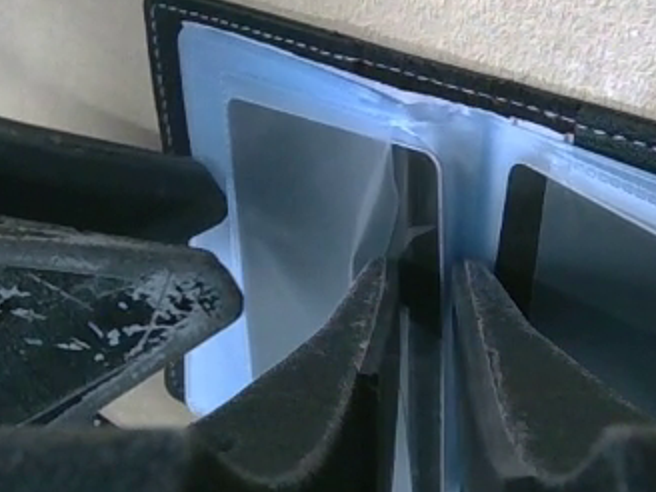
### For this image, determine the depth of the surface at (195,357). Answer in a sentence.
In this image, the depth of the surface at (195,357) is roughly 22.4 centimeters.

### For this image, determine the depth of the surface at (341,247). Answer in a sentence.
In this image, the depth of the surface at (341,247) is roughly 17.3 centimeters.

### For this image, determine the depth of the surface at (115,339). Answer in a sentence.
In this image, the depth of the surface at (115,339) is roughly 14.5 centimeters.

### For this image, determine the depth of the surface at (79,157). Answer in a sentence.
In this image, the depth of the surface at (79,157) is roughly 17.3 centimeters.

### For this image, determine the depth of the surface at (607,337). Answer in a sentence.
In this image, the depth of the surface at (607,337) is roughly 13.5 centimeters.

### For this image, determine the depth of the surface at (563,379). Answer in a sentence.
In this image, the depth of the surface at (563,379) is roughly 9.1 centimeters.

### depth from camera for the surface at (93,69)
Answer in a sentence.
From the viewpoint of this photo, the surface at (93,69) is 21.3 centimeters away.

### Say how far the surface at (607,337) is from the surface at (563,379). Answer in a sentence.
Measured in 3D, the distance from the surface at (607,337) to the surface at (563,379) is 4.9 centimeters.

